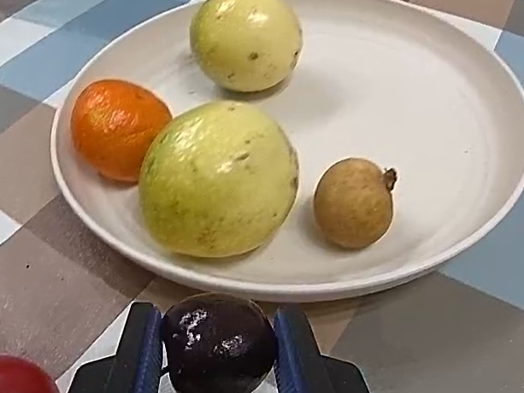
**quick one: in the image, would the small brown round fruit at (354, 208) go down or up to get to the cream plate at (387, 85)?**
up

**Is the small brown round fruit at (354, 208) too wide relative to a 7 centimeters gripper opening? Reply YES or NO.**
NO

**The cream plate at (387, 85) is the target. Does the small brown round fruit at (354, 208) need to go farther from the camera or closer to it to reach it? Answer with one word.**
farther

